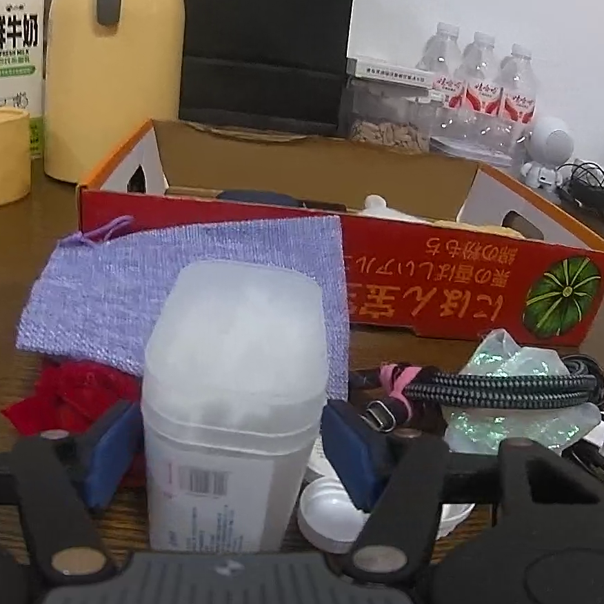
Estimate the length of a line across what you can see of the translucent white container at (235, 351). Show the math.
Physical size: about 4.0 cm
Edges: (142, 402), (320, 413)
Apparent size = sqrt((320 - 142)^2 + (413 - 402)^2) = 178 px
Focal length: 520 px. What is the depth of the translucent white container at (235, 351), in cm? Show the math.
Depth = focal length * physical size / apparent size = 520 * 4.0 / 178 = 11.7 cm
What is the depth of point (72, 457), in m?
0.099
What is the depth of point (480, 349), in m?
0.187
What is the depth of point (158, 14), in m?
0.425
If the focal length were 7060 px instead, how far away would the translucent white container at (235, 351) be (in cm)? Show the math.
Depth = focal length * physical size / apparent size = 7060 * 4.0 / 178 = 158.7 cm
